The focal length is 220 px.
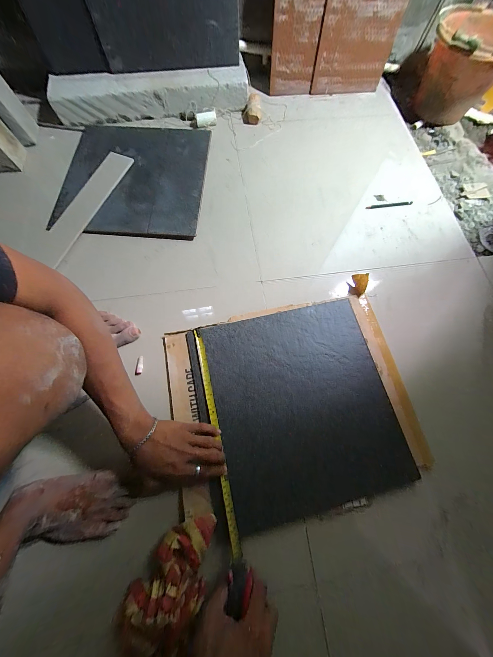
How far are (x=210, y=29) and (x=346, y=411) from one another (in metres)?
1.210

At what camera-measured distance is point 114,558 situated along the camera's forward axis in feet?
1.422

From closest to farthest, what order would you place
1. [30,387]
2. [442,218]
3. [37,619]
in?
1. [30,387]
2. [37,619]
3. [442,218]

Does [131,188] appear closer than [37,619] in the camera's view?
No

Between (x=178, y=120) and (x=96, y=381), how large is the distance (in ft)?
2.982

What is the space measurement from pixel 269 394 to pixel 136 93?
39.17 inches

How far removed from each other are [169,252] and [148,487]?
0.539 m

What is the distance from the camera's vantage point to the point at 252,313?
54.2cm

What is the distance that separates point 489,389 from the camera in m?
0.531

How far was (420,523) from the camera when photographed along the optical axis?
0.432 metres

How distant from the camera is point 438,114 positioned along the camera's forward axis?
2.645ft

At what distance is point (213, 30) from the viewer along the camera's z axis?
2.390ft

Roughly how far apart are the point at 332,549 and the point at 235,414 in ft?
1.036

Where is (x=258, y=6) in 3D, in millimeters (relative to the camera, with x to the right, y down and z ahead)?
(42, -1124, 786)

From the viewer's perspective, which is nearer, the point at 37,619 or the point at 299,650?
the point at 299,650

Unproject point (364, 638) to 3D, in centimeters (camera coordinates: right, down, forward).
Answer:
(16.7, 43.8, 31.4)

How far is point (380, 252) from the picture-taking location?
23.90 inches

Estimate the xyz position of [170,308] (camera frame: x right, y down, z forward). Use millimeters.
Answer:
(-193, -51, 565)

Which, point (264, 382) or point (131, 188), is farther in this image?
point (131, 188)

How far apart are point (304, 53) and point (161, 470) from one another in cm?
125.7

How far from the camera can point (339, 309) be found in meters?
0.542

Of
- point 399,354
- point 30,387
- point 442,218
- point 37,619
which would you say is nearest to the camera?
point 30,387

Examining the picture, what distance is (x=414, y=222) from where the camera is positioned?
644 mm
